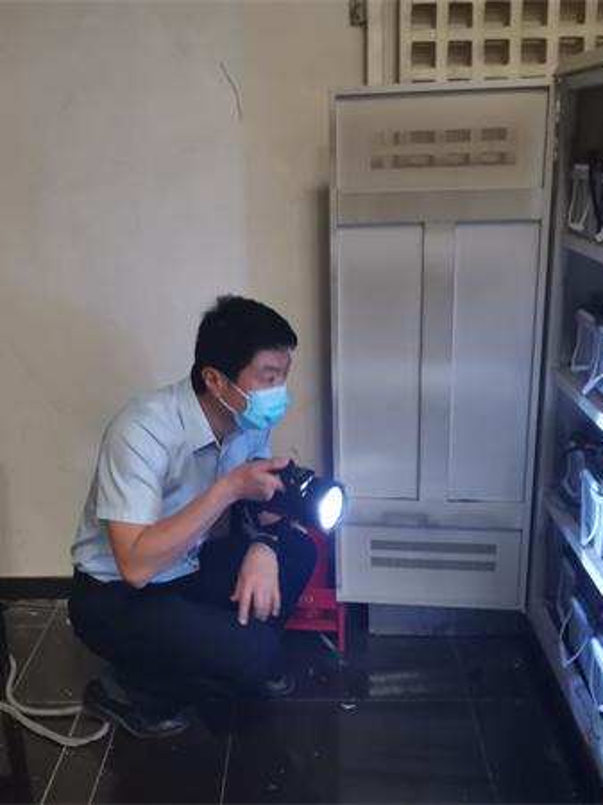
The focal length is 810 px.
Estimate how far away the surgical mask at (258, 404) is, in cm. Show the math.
Edge pixels: (230, 409), (286, 409)
Actual span ≈ 11.3 cm
Apparent span = 286 − 230 = 56 px
Depth = focal length × actual span / apparent span = 810 × 11.3 / 56 = 163.4 cm
